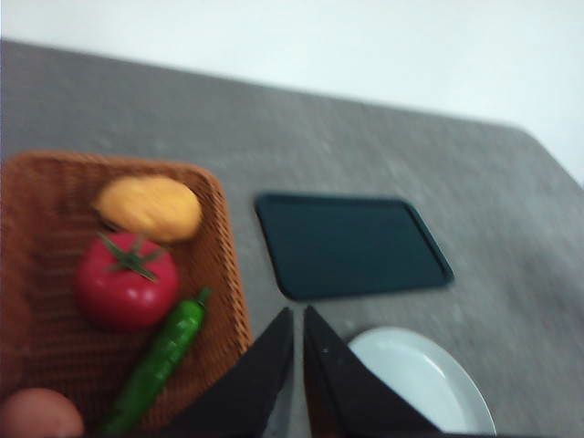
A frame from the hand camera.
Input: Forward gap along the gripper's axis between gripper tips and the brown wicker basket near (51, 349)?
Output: Roughly 6.6 inches.
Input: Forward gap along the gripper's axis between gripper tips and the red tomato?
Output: Roughly 6.7 inches.
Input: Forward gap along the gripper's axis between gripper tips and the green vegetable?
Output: Roughly 6.9 inches.
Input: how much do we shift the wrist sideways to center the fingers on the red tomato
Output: 5.4 inches to the left.
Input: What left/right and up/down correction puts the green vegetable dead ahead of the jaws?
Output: You'd go 4.2 inches to the left and 5.7 inches down.
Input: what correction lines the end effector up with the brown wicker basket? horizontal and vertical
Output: Slide 7.8 inches to the left and 5.6 inches down.
